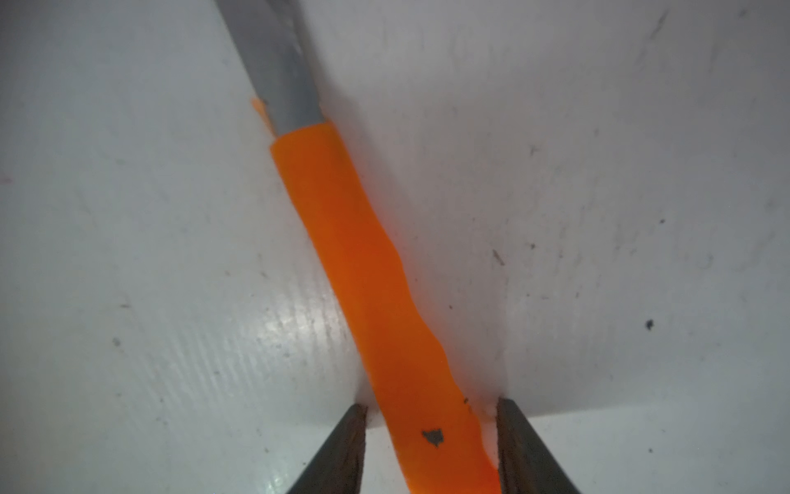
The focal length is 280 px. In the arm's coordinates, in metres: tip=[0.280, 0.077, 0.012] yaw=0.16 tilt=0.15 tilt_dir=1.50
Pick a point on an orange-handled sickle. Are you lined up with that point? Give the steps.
Orange-handled sickle: pixel (432, 420)
Where the gripper would land: (416, 413)
Error right in the picture ≈ 0.003 m
Error up in the picture ≈ 0.008 m, after correcting for the viewing angle (in raw pixels, the point is below the landing spot)
Picture right, in the arm's axes = (cos(yaw), sin(yaw)) = (cos(0.16), sin(0.16)) = (0.987, 0.159)
Picture up, in the arm's axes = (-sin(yaw), cos(yaw)) = (-0.159, 0.987)
Move = error right × picture right + error up × picture up = 0.003 × (0.987, 0.159) + 0.008 × (-0.159, 0.987) = (0.002, 0.008) m
Goal = tip + move = (0.280, 0.077) + (0.002, 0.008) = (0.282, 0.085) m
Length of the move = √(0.002² + 0.008²) = 0.008 m
Lined up (within 0.02 m)? 0.008 < 0.02, so yes
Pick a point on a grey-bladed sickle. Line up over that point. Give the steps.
Grey-bladed sickle: pixel (259, 21)
Where the gripper would land: (416, 413)
Error right in the picture ≈ -0.034 m
Error up in the picture ≈ 0.102 m
Picture right, in the arm's axes = (cos(yaw), sin(yaw)) = (cos(0.16), sin(0.16)) = (0.987, 0.159)
Picture up, in the arm's axes = (-sin(yaw), cos(yaw)) = (-0.159, 0.987)
Move = error right × picture right + error up × picture up = -0.034 × (0.987, 0.159) + 0.102 × (-0.159, 0.987) = (-0.050, 0.095) m
Goal = tip + move = (0.280, 0.077) + (-0.050, 0.095) = (0.230, 0.172) m
Length of the move = √((-0.050)² + 0.095²) = 0.107 m
Lined up before the move (within 0.02 m)? 0.107 ≥ 0.02, so no
